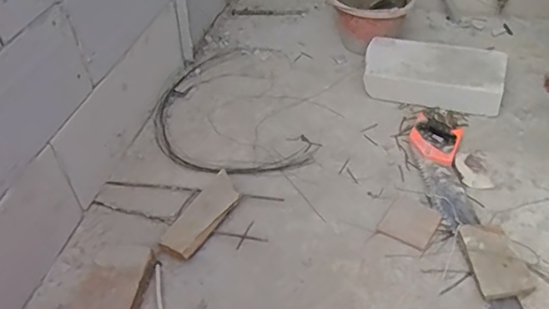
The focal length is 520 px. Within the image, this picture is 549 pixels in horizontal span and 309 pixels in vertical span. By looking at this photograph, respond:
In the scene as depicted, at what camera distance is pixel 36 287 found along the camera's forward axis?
3.201 ft

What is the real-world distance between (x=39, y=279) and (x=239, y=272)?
362mm

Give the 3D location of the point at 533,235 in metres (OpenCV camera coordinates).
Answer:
(0.492, 0.153, 0.975)

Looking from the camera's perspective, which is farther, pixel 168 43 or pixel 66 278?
pixel 168 43

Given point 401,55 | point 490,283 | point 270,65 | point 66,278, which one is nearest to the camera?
point 490,283

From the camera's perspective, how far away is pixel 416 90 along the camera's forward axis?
4.193ft

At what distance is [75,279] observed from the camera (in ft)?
3.253

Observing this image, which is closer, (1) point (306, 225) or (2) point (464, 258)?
(2) point (464, 258)

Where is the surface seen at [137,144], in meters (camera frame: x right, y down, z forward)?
(-0.327, -0.025, 1.266)

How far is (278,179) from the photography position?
1138 millimetres

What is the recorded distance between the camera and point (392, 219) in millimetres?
1038

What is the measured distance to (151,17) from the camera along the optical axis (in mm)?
1232

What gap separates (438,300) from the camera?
2.936ft

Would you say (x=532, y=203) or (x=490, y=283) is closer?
(x=490, y=283)

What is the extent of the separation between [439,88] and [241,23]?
2.323 feet

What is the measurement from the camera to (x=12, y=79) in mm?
859

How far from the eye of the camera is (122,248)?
39.80 inches

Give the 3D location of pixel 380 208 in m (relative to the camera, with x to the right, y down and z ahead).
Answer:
(0.216, 0.110, 1.064)

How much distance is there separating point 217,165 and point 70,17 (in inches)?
17.16

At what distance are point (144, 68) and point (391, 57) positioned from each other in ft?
2.002

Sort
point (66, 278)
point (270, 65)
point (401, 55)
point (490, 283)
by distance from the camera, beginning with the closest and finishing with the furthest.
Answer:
point (490, 283) < point (66, 278) < point (401, 55) < point (270, 65)

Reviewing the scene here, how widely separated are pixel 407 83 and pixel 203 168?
1.777ft

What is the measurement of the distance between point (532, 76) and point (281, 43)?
705mm
